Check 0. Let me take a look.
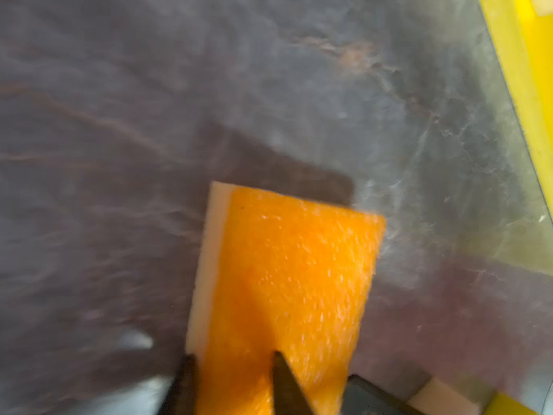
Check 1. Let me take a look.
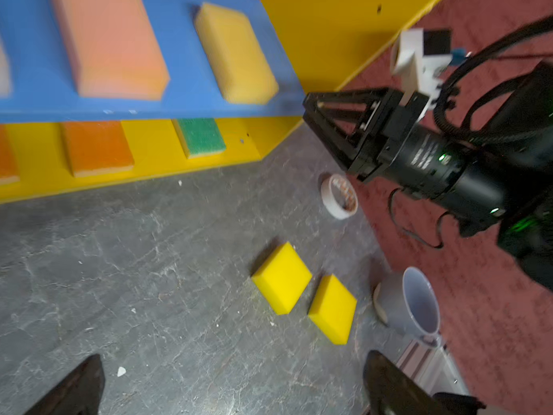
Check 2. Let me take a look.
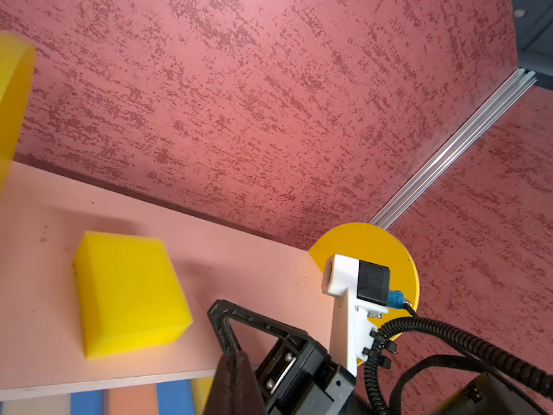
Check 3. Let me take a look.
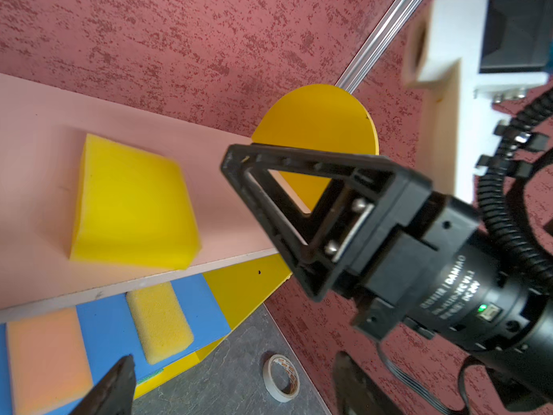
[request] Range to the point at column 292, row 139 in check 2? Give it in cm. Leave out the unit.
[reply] 49.2
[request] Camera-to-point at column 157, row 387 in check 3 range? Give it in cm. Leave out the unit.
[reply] 46.5
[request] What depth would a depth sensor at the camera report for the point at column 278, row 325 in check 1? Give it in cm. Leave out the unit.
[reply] 42.0
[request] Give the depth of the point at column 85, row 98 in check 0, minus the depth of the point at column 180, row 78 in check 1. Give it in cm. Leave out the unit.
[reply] -21.2
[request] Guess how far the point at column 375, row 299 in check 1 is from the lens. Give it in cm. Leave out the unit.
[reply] 58.4
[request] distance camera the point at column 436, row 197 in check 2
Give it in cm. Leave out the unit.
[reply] 76.9
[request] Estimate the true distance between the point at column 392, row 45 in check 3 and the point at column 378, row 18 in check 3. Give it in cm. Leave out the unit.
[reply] 6.7
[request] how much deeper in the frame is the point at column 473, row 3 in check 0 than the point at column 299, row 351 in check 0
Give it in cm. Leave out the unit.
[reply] 5.9
